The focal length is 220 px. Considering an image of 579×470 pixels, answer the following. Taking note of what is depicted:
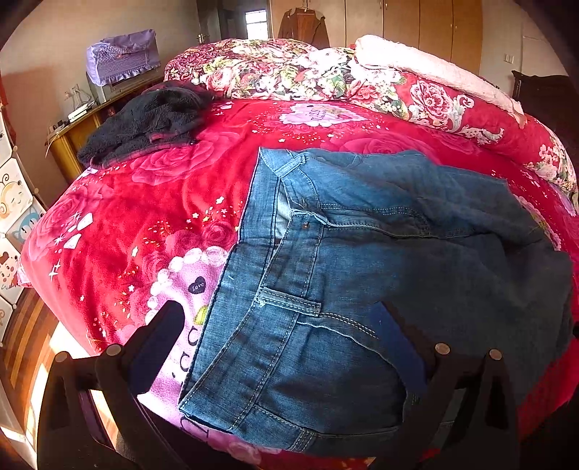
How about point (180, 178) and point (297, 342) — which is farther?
point (180, 178)

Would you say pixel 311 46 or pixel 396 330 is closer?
pixel 396 330

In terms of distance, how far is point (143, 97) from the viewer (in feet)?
1.392

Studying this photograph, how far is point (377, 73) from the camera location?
0.445 m

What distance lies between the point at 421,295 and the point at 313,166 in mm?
189

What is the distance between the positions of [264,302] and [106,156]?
1.795ft

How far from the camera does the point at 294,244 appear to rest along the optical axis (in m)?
0.219

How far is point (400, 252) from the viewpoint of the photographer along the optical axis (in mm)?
190

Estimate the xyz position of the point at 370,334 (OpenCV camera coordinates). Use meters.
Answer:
(0.068, 0.073, 0.144)

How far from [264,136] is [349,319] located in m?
0.384

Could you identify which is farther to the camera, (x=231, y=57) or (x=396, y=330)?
(x=231, y=57)

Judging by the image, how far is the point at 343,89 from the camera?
0.511 meters

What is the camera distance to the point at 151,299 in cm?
18.9

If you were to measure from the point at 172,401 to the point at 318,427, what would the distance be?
11.9 centimetres

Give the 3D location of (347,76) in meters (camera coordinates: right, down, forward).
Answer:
(0.191, -0.444, 0.478)

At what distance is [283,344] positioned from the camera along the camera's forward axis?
0.152 meters

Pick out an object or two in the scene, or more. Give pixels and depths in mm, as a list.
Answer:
- blue denim pants (362, 260): 191 mm

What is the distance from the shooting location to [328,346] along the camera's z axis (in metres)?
0.147
